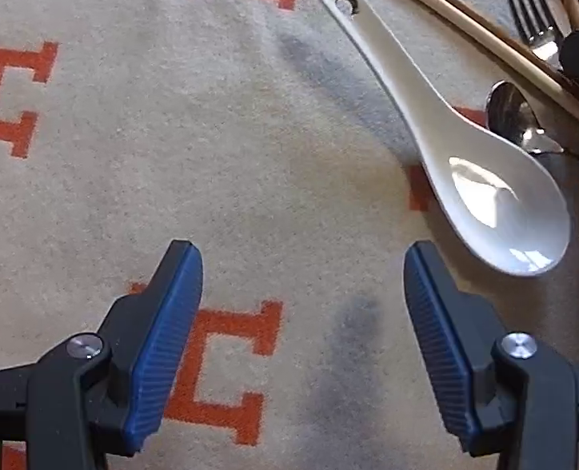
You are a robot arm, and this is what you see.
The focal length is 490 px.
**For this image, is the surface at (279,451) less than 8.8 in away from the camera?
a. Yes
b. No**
a. Yes

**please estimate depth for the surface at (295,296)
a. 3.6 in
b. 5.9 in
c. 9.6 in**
b. 5.9 in

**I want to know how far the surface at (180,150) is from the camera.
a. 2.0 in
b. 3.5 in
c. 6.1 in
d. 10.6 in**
c. 6.1 in

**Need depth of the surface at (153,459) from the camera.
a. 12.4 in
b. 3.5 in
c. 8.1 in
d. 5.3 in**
d. 5.3 in

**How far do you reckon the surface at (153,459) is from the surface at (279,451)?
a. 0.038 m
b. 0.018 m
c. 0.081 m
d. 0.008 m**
a. 0.038 m

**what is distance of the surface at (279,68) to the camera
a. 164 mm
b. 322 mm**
a. 164 mm

